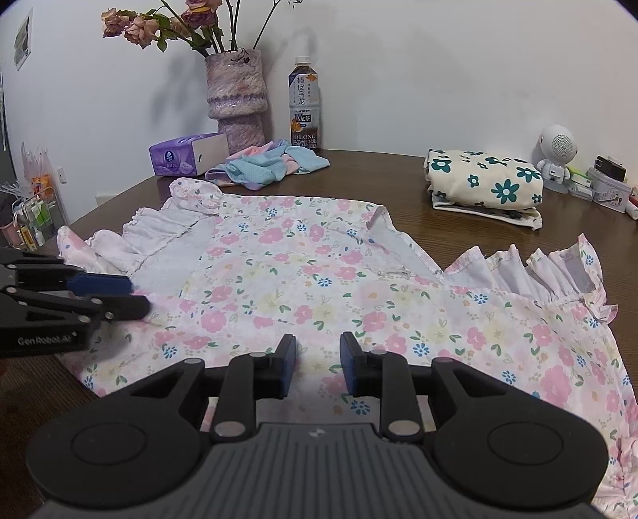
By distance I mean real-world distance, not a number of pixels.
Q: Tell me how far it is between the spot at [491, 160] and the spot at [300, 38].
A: 0.489 m
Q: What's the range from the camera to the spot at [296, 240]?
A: 0.265 m
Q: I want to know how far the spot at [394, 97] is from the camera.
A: 0.524 m
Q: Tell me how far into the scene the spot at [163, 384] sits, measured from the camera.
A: 0.074 m
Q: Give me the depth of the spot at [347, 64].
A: 0.514 m
